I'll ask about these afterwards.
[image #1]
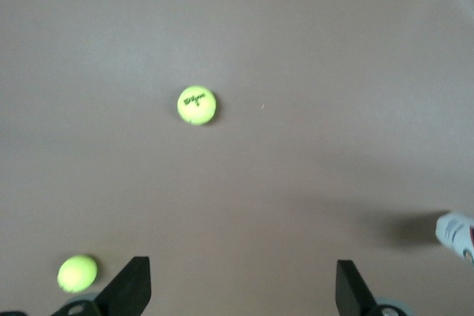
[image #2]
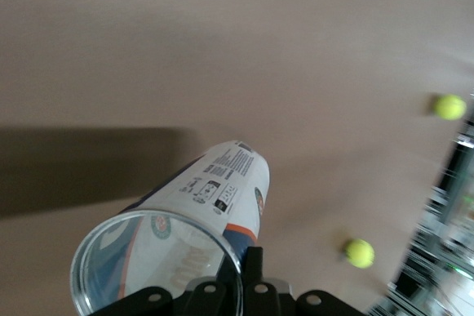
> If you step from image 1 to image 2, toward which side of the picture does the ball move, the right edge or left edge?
right edge
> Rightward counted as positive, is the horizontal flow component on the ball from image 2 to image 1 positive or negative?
negative
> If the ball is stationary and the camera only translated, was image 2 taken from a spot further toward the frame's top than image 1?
yes
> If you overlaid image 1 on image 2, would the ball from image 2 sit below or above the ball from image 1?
below
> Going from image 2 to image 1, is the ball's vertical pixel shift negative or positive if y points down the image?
negative
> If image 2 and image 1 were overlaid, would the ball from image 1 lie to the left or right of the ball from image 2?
left
